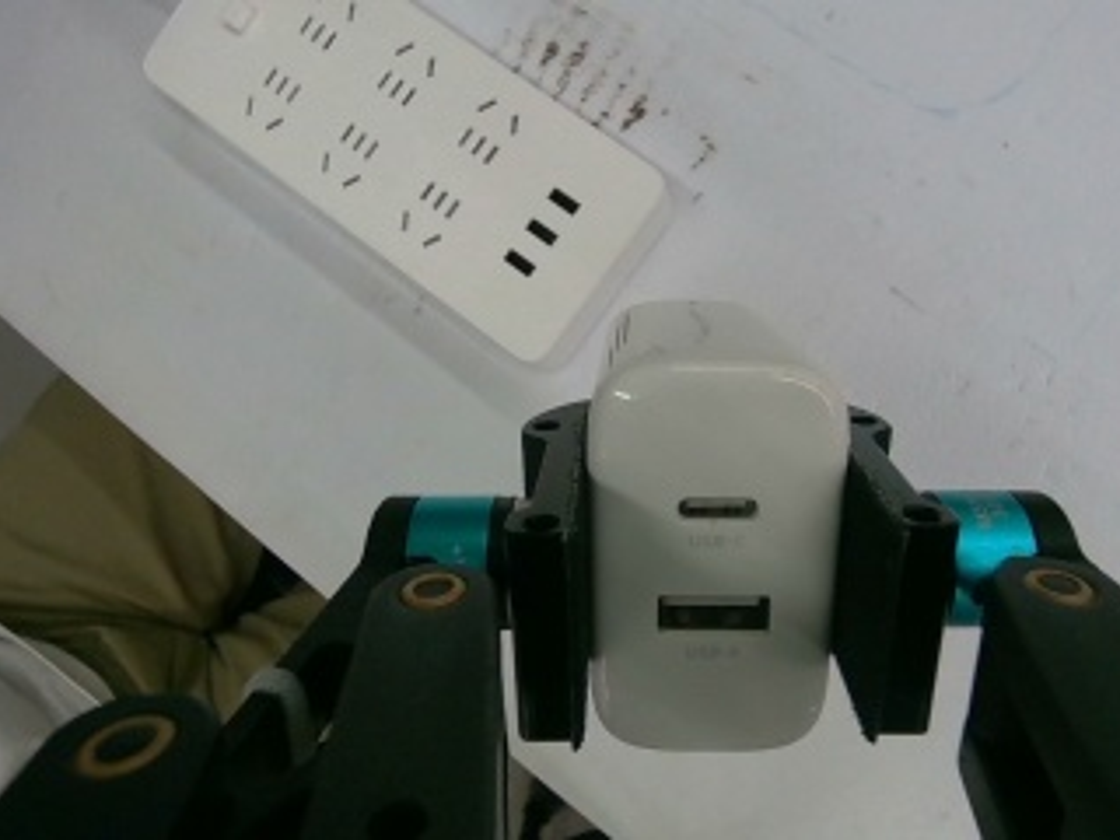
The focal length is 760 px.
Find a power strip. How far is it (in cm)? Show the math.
Position in the image: (498, 201)
Endpoints: (343, 225), (471, 45)
Apparent size = √((471 - 343)² + (225 - 45)²) = 221 px
Actual size ≈ 8.5 cm
Distance = focal length · actual size / apparent size = 760 · 8.5 / 221 = 29.2 cm
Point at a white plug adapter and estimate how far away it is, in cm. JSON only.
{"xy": [719, 421], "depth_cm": 8.6}
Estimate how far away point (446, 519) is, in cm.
8.6
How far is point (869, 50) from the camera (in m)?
0.295
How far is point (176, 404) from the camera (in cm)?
33.4
